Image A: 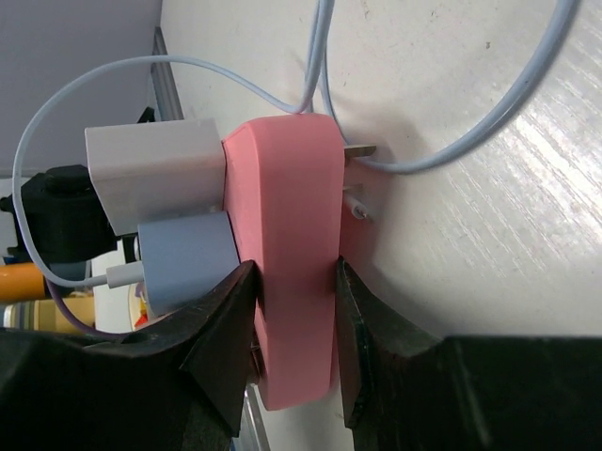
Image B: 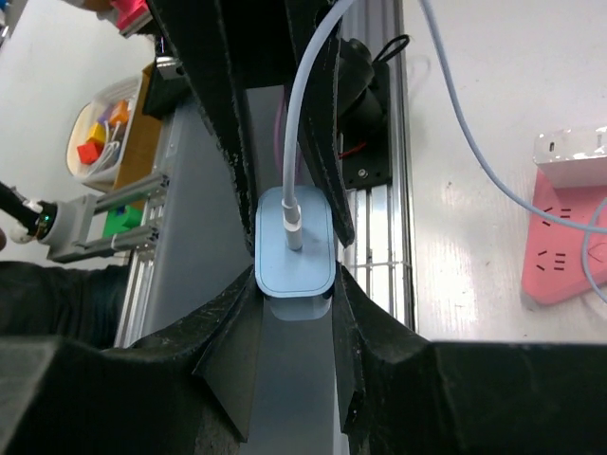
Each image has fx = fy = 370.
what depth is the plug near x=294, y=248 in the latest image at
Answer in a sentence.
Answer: The plug near x=294, y=248 in the latest image is at a depth of 0.127 meters.
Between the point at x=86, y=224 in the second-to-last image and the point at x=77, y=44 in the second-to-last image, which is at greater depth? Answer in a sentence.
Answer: For the point at x=86, y=224 in the second-to-last image versus the point at x=77, y=44 in the second-to-last image, the deeper object is the point at x=77, y=44 in the second-to-last image.
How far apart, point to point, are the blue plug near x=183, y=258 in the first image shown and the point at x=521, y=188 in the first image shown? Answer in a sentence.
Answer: The straight-line distance between the blue plug near x=183, y=258 in the first image shown and the point at x=521, y=188 in the first image shown is 0.137 meters.
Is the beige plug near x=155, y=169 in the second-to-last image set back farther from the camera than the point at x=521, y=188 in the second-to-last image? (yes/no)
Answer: yes
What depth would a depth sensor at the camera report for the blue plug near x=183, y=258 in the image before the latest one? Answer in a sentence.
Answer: From the lens, the blue plug near x=183, y=258 in the image before the latest one is about 0.170 meters away.
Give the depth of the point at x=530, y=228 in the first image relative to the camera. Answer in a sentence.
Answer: In camera coordinates, the point at x=530, y=228 in the first image has a depth of 0.092 meters.
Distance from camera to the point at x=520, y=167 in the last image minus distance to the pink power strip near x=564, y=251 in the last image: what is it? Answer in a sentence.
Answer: The difference in camera distance, the point at x=520, y=167 in the last image minus the pink power strip near x=564, y=251 in the last image, is 0.079 meters.
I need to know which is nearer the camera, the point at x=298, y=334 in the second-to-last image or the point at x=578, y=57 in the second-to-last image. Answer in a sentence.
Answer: Comparing the point at x=298, y=334 in the second-to-last image and the point at x=578, y=57 in the second-to-last image, the smaller distance from the camera belongs to the point at x=578, y=57 in the second-to-last image.
